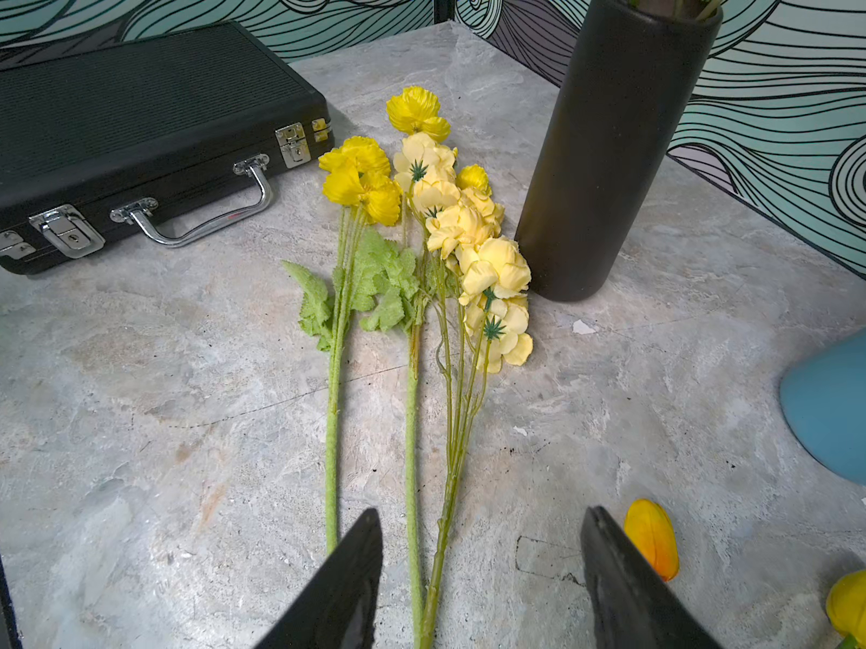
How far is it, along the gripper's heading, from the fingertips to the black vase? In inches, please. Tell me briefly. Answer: The black vase is 8.1 in ahead.
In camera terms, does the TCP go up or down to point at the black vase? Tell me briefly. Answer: It's up.
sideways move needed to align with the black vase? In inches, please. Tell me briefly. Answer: 3.6 in right or so.
